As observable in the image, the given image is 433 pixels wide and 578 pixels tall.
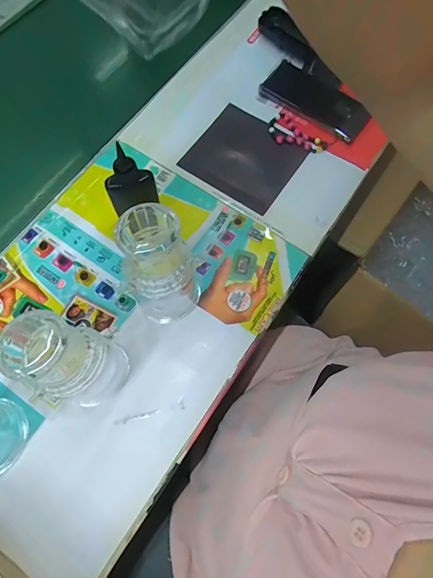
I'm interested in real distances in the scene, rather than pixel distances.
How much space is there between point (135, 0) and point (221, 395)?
366 millimetres

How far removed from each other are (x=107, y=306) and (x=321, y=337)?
0.338m

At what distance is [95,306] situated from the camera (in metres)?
0.464

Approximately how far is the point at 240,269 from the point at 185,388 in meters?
0.163

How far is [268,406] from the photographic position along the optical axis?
0.456 m

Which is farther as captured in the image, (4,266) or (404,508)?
(4,266)

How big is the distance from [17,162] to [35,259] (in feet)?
1.685

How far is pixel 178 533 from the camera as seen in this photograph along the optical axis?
0.473 m

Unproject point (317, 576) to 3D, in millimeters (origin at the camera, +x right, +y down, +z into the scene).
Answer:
(61, 173, 225)

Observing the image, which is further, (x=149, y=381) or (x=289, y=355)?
(x=289, y=355)

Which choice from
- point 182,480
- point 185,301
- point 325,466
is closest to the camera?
point 325,466

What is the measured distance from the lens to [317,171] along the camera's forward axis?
529 mm

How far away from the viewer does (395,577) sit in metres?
0.208

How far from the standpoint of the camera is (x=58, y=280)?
0.472m

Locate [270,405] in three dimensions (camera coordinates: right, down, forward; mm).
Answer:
(66, 142, 456)

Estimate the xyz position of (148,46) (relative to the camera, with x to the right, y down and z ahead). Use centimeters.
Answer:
(-3.8, -13.7, 21.1)

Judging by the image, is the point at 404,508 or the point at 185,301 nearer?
the point at 404,508

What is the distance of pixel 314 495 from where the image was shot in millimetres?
261

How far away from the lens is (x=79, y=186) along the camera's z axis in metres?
0.521

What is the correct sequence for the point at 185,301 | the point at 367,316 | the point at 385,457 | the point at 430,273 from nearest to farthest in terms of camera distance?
the point at 385,457 → the point at 185,301 → the point at 367,316 → the point at 430,273

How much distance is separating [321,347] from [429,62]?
42.8cm

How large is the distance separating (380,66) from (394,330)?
1.561ft

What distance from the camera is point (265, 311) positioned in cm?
46.6
